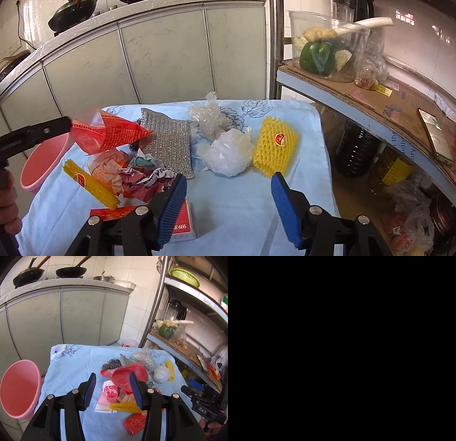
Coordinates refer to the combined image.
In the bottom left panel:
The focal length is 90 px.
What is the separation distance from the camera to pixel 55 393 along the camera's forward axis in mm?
172

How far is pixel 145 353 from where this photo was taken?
0.310m

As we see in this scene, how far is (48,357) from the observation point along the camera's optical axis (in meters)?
0.570

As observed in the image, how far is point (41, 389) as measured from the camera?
161 millimetres

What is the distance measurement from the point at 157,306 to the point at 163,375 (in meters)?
0.396

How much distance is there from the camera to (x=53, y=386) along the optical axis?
0.185 m

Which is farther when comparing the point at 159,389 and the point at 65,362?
the point at 65,362

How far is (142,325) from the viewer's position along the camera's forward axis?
935 millimetres

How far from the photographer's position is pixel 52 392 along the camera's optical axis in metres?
0.170

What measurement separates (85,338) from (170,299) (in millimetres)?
887

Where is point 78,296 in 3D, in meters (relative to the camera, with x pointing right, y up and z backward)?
(-0.248, 0.401, -0.494)

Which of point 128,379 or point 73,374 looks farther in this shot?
point 73,374

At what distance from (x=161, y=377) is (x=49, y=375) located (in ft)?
1.137

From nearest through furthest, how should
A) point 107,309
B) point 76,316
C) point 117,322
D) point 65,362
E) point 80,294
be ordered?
point 65,362
point 80,294
point 76,316
point 107,309
point 117,322

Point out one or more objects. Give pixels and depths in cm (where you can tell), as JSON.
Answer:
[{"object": "red plastic bag", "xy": [124, 377], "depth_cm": 16.9}, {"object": "pink bin", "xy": [18, 390]}]

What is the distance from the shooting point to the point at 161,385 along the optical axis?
25.8 cm

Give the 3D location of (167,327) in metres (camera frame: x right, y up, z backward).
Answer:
(0.318, 0.149, -0.433)

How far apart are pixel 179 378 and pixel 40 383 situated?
0.492m
